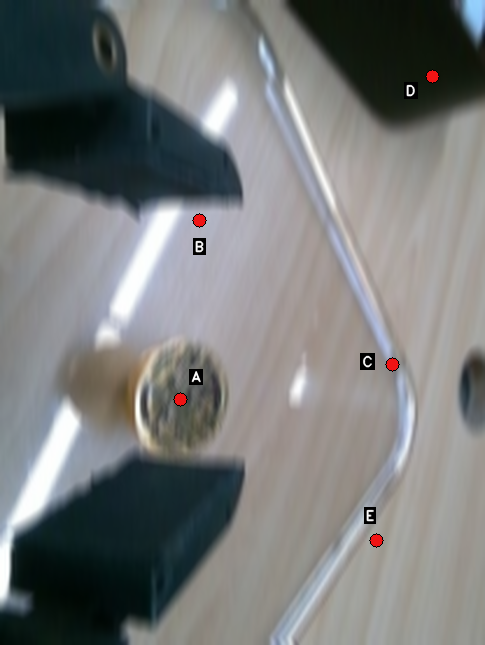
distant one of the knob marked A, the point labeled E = the point labeled E
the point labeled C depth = 11 inches
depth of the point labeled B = 8 inches
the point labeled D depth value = 9 inches
